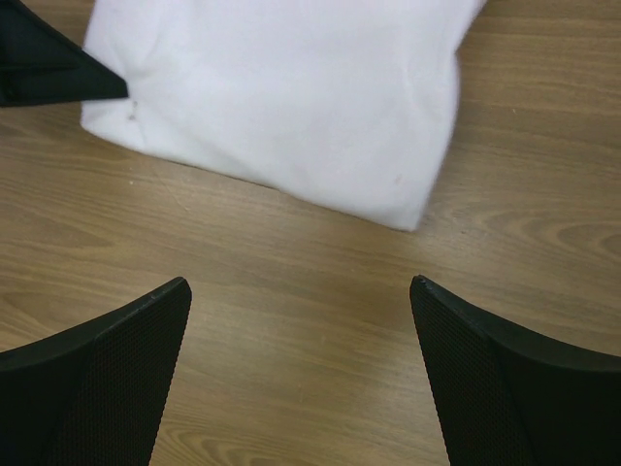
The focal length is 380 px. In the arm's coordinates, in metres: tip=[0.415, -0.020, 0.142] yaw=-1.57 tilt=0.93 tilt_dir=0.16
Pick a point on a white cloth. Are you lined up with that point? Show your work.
White cloth: pixel (322, 101)
Where the gripper would land, going straight down: (340, 269)
Offset right in the picture ≈ -0.006 m
Offset up in the picture ≈ 0.111 m
Picture right, in the arm's axes = (cos(yaw), sin(yaw)) = (cos(-1.57), sin(-1.57)) = (0.001, -1.000)
Picture up, in the arm's axes = (-sin(yaw), cos(yaw)) = (1.000, 0.001)
Move = offset right · picture right + offset up · picture up = -0.006 · (0.001, -1.000) + 0.111 · (1.000, 0.001) = (0.111, 0.006) m
Goal = tip + move = (0.415, -0.020) + (0.111, 0.006) = (0.526, -0.014) m
Length of the move = √(0.111² + 0.006²) = 0.111 m
Lined up (within 0.02 m)? 0.111 ≥ 0.02, so no
